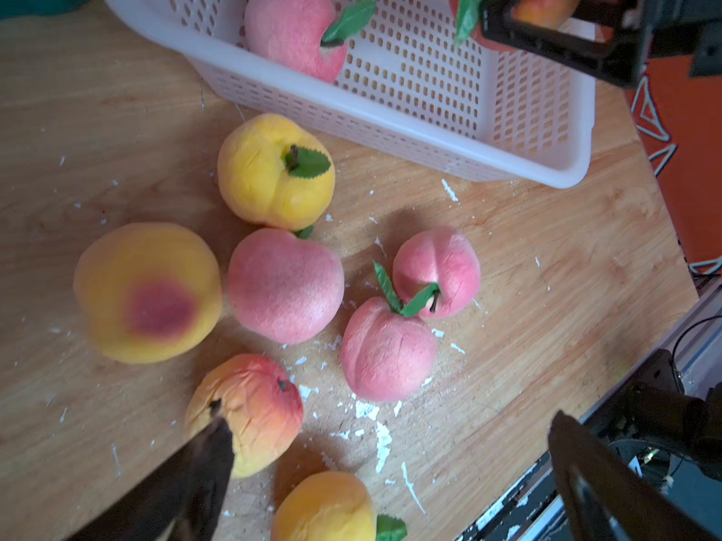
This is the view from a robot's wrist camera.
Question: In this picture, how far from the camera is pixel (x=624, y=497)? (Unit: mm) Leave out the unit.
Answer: 60

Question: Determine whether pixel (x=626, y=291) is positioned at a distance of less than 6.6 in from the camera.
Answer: No

